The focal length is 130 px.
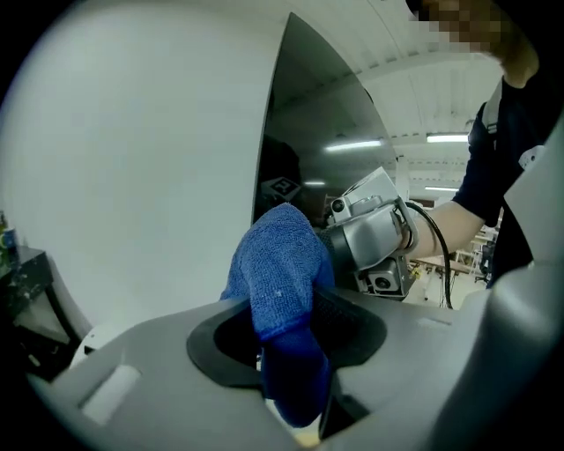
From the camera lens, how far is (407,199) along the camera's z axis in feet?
8.53
